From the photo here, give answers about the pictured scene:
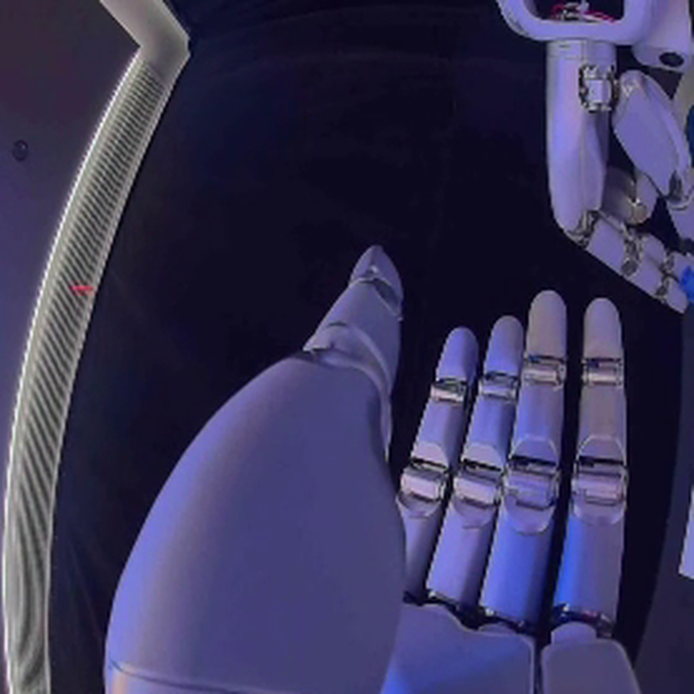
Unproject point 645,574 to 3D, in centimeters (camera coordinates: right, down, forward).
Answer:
(45.9, 26.3, 35.1)

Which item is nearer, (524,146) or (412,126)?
(524,146)

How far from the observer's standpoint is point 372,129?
76.6 cm

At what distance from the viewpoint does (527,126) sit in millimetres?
615

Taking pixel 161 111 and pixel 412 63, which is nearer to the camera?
pixel 412 63

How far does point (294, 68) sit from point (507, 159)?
2.382ft

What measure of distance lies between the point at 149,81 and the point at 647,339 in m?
1.848

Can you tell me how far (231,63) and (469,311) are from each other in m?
1.238

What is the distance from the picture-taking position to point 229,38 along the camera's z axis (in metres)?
1.266

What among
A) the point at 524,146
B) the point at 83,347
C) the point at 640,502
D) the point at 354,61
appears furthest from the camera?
the point at 83,347

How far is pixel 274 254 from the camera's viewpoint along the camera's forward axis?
30.41 inches

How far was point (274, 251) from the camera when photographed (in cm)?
77.7

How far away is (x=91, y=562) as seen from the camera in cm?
78.4

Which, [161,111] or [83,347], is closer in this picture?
[83,347]

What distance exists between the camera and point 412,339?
1.941 feet

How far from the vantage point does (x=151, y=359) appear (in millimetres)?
863

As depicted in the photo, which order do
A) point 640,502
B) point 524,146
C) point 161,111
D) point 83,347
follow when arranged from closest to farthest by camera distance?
point 640,502, point 524,146, point 83,347, point 161,111

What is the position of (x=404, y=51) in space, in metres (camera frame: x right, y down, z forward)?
(0.150, -0.646, 0.809)

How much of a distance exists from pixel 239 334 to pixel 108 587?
2.312 feet

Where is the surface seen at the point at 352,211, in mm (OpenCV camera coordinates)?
(10, -232, 719)

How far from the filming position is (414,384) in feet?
1.864

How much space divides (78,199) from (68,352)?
46.5 centimetres

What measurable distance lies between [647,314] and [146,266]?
1.275m
